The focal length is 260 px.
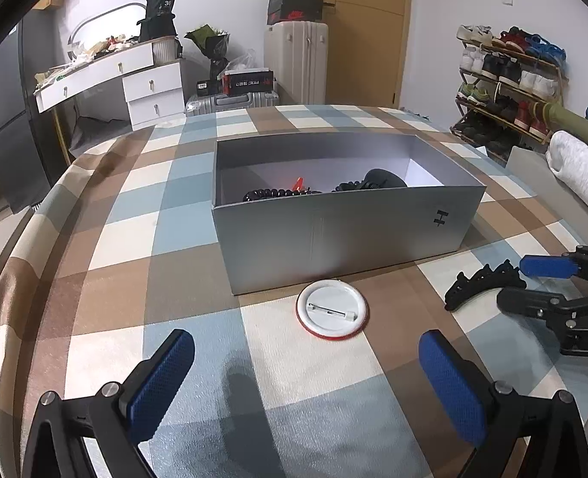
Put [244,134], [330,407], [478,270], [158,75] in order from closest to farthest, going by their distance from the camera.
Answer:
[330,407] → [478,270] → [244,134] → [158,75]

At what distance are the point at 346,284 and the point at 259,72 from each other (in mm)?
1282

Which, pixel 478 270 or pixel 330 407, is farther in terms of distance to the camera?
pixel 478 270

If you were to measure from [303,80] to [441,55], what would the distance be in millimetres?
1196

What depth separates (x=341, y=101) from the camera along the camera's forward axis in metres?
1.946

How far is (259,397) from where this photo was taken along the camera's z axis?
0.112 metres

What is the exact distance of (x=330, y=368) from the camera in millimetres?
124

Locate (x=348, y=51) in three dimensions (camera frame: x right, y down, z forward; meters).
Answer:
(0.400, -1.486, 1.669)

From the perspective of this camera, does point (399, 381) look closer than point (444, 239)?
Yes

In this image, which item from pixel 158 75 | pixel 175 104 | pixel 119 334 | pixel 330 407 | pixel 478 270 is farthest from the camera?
pixel 175 104

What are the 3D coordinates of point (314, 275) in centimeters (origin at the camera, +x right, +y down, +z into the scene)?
(1.3, 2.3, 16.5)

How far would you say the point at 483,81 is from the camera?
3.593 feet

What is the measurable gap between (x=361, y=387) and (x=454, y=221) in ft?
0.432

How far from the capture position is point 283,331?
0.142m

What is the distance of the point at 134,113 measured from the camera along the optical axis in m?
1.202

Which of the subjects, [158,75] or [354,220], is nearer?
[354,220]

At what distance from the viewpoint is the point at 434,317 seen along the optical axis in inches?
5.78

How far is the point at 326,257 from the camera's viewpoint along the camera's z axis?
0.515ft

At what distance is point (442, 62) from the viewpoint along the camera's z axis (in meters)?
1.456

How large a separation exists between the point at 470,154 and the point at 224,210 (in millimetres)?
477

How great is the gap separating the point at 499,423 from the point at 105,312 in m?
0.212

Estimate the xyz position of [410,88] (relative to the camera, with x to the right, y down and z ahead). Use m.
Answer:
(0.996, -1.347, 1.892)

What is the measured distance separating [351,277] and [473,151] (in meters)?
0.441
